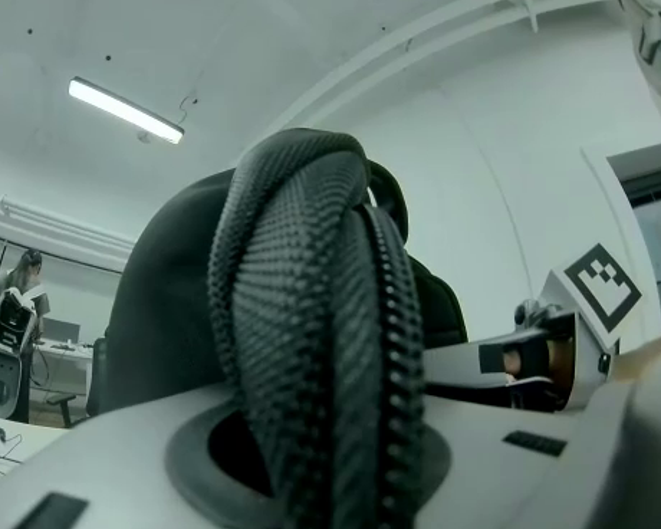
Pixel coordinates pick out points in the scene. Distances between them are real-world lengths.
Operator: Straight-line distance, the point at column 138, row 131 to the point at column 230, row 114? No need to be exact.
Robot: Measured point to point, the point at column 138, row 131 and the point at column 230, row 114 are 1.0 m apart.
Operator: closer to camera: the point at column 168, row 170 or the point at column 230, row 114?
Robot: For the point at column 168, row 170 versus the point at column 230, row 114, closer to the camera is the point at column 230, row 114.
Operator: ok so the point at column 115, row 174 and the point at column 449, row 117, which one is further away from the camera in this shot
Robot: Comparing the point at column 449, row 117 and the point at column 115, row 174, the more distant object is the point at column 115, row 174.
